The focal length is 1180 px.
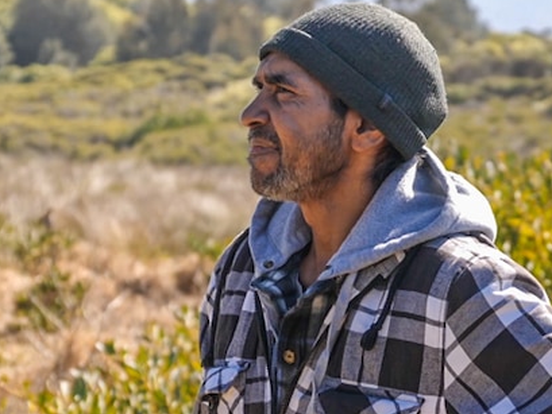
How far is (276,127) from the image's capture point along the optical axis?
7.22 feet

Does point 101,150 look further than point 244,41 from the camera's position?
No

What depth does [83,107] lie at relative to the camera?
35.0 meters

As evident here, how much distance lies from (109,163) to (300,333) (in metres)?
19.0

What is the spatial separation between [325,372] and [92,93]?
36466 millimetres

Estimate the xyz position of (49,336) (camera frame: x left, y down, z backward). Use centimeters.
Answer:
(151, 86, -783)

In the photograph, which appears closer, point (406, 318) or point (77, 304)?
point (406, 318)

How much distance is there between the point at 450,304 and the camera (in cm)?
199

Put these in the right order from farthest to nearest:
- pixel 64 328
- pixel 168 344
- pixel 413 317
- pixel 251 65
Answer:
1. pixel 251 65
2. pixel 64 328
3. pixel 168 344
4. pixel 413 317

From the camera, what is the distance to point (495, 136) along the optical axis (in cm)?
2398

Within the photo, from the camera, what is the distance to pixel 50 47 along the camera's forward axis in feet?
178

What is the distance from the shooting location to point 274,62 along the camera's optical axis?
2.23 meters

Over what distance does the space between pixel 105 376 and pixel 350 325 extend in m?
3.41

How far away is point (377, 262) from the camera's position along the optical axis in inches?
80.8

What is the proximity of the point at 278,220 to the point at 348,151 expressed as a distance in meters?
0.28

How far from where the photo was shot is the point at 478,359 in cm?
195

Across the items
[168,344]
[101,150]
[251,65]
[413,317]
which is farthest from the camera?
[251,65]

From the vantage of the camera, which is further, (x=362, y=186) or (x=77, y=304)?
(x=77, y=304)

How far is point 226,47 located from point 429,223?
158 feet

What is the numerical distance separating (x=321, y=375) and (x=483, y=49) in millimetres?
43865

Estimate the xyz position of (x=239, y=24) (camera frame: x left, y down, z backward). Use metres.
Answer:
(1.55, -7.74, -50.41)

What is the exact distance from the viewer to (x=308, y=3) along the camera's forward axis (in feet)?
183

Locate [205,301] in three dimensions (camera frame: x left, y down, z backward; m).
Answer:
(0.15, 0.20, -2.53)
